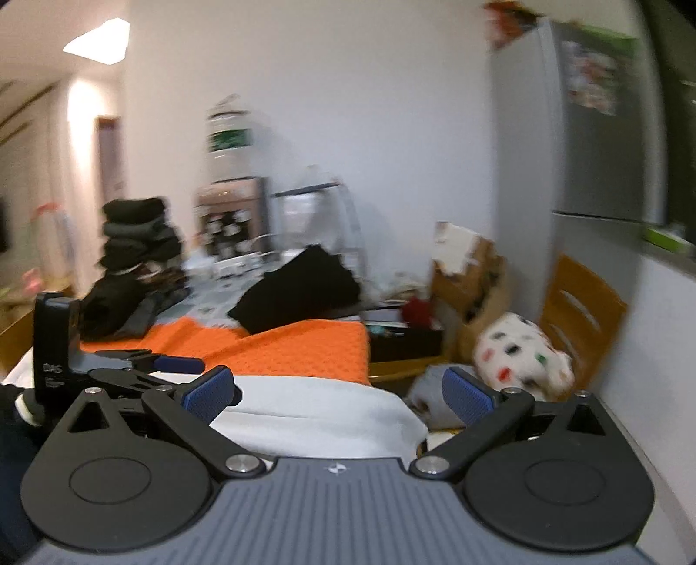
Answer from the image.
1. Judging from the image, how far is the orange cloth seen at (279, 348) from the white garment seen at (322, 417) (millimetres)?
269 mm
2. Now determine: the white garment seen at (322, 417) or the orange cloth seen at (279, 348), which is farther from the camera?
the orange cloth
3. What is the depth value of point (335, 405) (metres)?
0.485 m
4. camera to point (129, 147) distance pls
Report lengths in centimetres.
136.3 cm
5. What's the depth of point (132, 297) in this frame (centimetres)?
81.2 cm
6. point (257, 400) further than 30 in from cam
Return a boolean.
false
